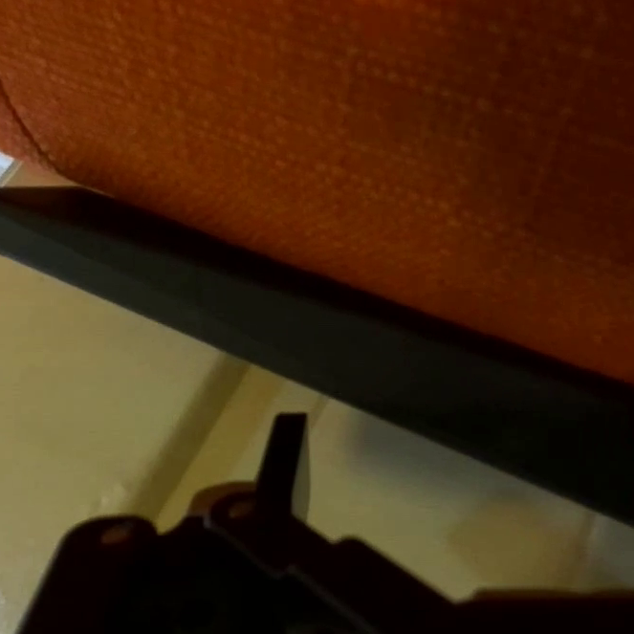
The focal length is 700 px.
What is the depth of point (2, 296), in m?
0.233
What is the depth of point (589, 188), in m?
0.117
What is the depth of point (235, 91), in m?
0.136
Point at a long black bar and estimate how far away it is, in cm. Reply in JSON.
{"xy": [326, 336], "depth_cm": 15.7}
